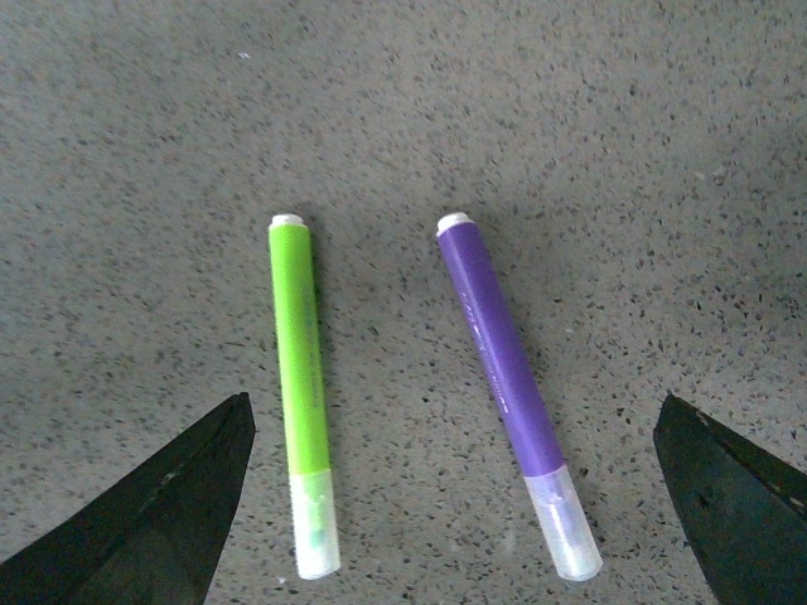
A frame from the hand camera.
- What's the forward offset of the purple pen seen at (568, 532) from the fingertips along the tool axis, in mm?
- 28 mm
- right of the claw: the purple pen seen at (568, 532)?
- Yes
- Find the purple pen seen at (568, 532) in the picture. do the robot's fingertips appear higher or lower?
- Higher
